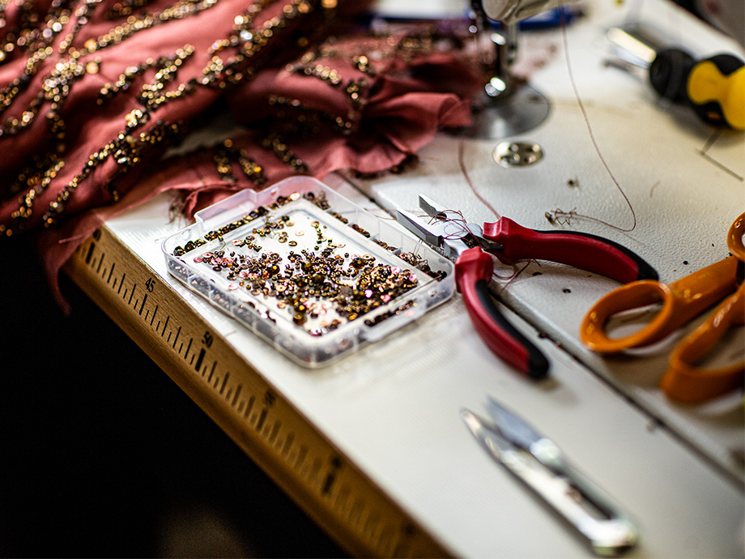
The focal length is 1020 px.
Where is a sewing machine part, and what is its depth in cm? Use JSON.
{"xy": [517, 154], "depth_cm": 55.9}
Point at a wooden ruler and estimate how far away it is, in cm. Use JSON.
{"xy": [246, 404], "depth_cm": 44.2}
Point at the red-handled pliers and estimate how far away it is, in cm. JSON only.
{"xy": [512, 251], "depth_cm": 47.3}
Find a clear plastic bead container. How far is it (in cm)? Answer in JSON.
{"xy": [308, 269], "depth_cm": 47.4}
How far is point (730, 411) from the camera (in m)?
0.409
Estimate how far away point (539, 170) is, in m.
0.546
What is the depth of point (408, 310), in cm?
45.5
